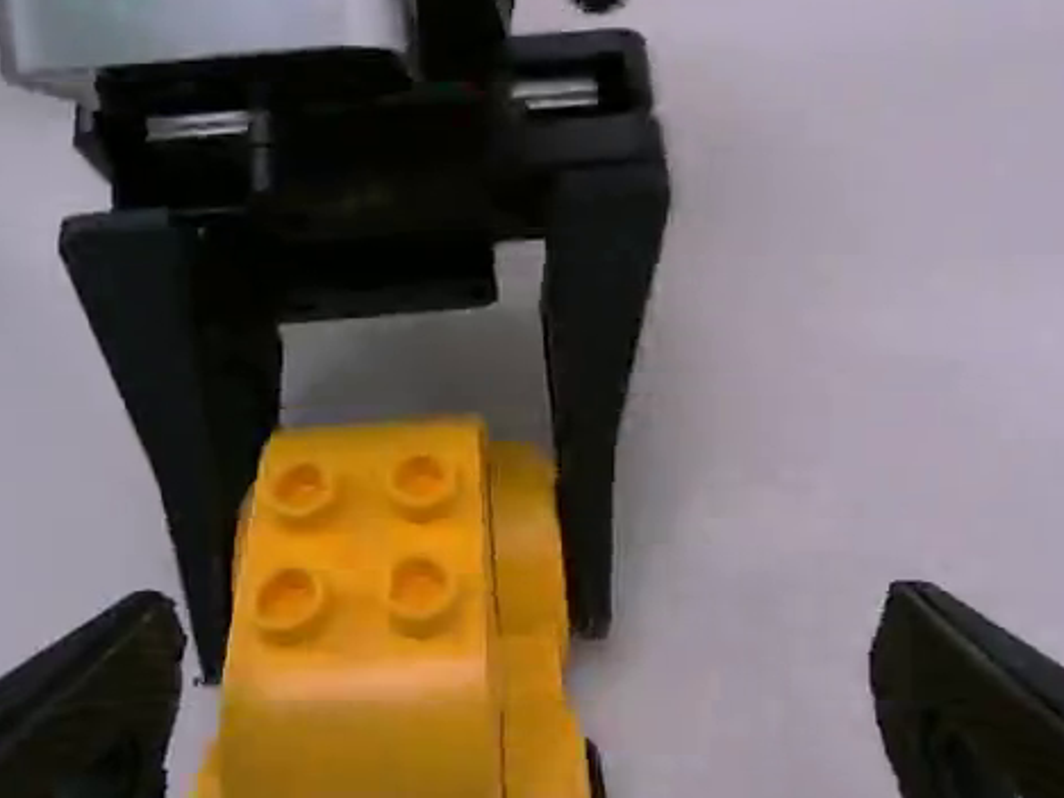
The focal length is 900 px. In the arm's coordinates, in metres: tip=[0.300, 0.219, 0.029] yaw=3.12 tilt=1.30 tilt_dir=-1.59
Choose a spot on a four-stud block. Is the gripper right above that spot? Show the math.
Four-stud block: pixel (378, 551)
Spot straight below the gripper: (544, 776)
Gap right in the picture ≈ -0.020 m
Gap up in the picture ≈ 0.020 m
Picture right, in the arm's axes = (cos(yaw), sin(yaw)) = (cos(3.12), sin(3.12)) = (-1.000, 0.022)
Picture up, in the arm's axes = (-sin(yaw), cos(yaw)) = (-0.022, -1.000)
Move = gap right * picture right + gap up * picture up = -0.020 * (-1.000, 0.022) + 0.020 * (-0.022, -1.000) = (0.020, -0.020) m
New position = tip + move = (0.300, 0.219) + (0.020, -0.020) = (0.320, 0.199) m
Length of the move = sqrt(0.020^2 + (-0.020)^2) = 0.028 m
Lined up (within 0.02 m)? 0.028 >= 0.02, so no
